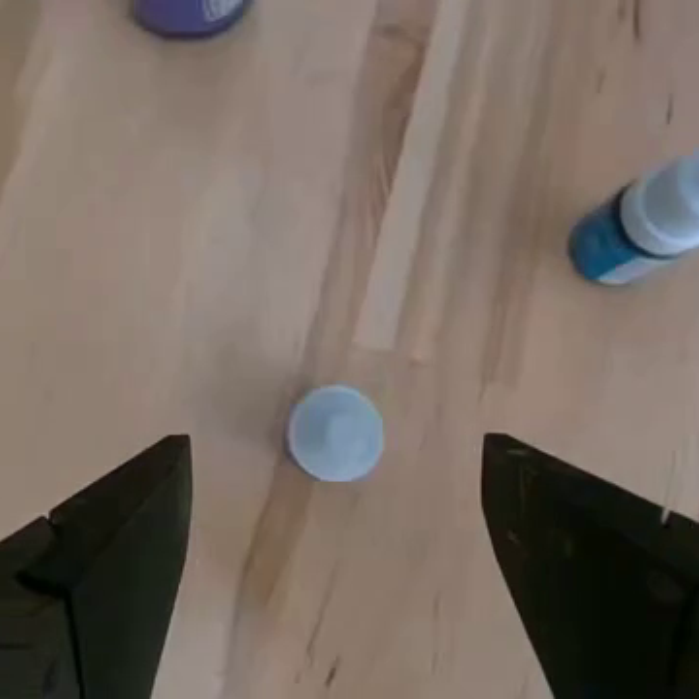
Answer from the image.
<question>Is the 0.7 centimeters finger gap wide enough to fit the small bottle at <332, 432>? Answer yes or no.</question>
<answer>no</answer>
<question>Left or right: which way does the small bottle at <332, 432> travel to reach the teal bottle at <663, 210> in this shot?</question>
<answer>right</answer>
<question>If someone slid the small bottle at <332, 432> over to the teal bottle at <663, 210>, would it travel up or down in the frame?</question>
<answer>up</answer>
